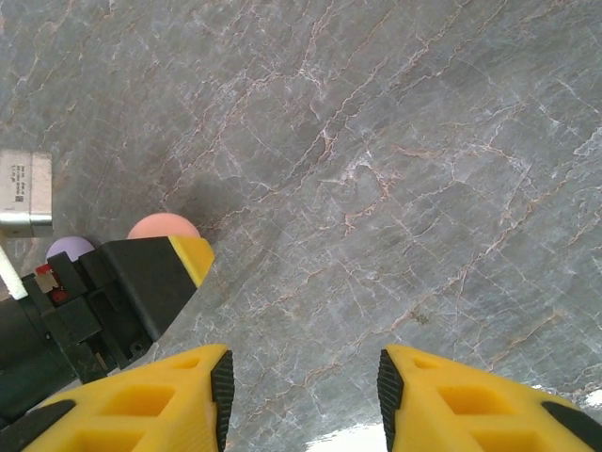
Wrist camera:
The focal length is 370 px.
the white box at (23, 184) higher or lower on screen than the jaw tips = higher
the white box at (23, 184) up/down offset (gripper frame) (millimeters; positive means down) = -9
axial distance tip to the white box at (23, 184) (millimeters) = 106
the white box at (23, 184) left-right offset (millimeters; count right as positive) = -143
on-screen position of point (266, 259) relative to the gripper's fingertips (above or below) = above
